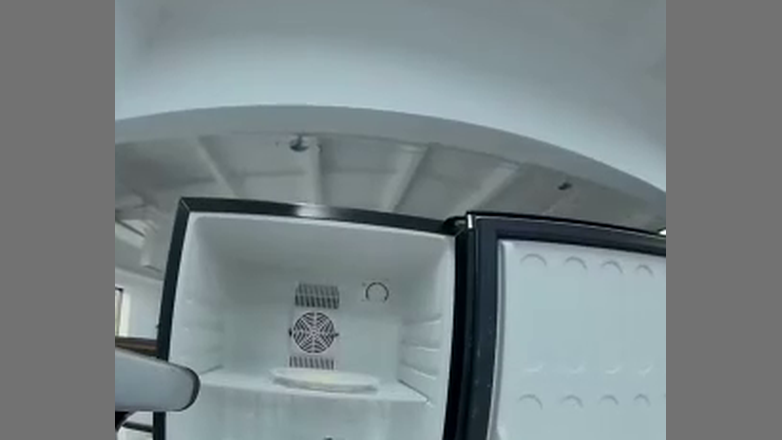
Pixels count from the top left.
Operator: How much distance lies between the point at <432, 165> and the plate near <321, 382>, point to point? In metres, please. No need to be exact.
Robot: About 3.7m.
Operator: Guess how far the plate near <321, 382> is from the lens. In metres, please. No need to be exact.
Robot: About 0.3m.
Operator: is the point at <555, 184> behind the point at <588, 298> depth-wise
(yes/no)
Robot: Yes.
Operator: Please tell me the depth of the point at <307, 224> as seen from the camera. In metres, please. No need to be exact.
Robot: About 0.4m.
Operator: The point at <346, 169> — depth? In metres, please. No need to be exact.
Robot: About 3.7m.
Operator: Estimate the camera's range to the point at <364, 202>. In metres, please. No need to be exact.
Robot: About 4.3m.
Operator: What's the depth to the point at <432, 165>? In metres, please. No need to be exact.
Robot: About 3.9m.
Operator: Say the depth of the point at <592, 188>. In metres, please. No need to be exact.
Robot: About 3.6m.
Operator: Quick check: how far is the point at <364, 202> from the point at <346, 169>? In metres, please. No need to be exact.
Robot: About 0.8m.
